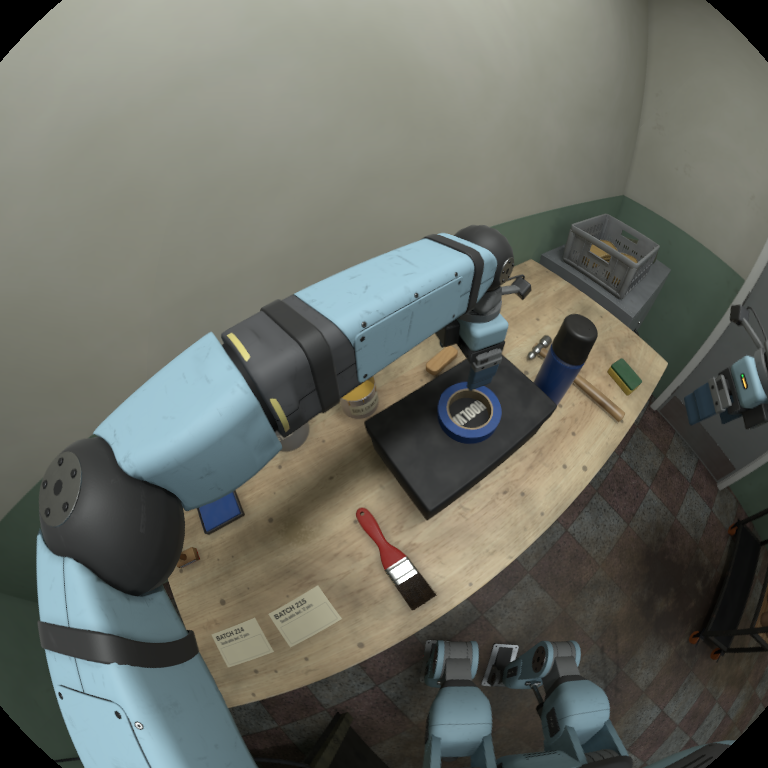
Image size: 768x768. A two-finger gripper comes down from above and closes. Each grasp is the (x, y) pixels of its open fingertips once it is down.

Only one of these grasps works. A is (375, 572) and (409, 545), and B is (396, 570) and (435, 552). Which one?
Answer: A

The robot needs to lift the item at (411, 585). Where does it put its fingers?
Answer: [[376, 576], [415, 550]]

